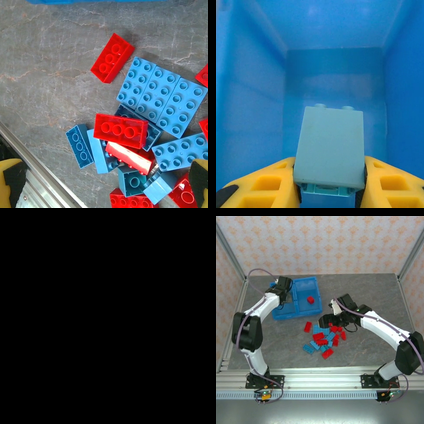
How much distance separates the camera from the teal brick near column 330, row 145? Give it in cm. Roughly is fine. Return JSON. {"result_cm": 8}
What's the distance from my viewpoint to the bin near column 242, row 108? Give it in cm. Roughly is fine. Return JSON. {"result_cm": 14}
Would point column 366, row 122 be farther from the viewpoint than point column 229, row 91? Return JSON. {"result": true}
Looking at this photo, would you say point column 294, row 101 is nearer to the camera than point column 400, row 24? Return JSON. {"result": false}
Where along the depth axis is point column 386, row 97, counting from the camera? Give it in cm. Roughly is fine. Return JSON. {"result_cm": 20}
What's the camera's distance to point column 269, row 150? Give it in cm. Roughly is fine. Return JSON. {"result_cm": 18}
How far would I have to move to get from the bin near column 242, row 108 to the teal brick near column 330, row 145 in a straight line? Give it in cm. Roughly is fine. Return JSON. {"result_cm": 9}
